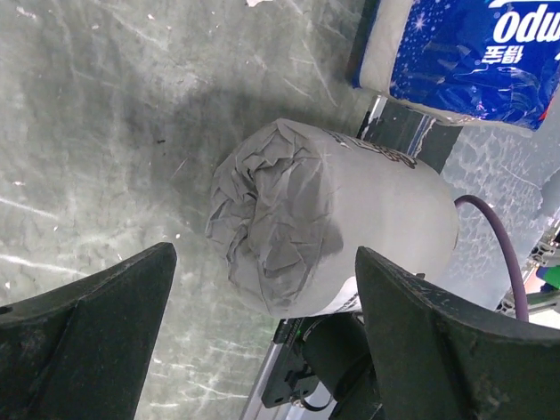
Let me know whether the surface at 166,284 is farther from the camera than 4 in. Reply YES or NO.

YES

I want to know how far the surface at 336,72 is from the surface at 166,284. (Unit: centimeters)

17.4 cm

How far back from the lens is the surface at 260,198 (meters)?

0.158 m

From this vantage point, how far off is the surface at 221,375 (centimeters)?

31.2 cm

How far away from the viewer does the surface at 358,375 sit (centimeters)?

28.6 cm

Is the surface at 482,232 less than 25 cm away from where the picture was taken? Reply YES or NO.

NO

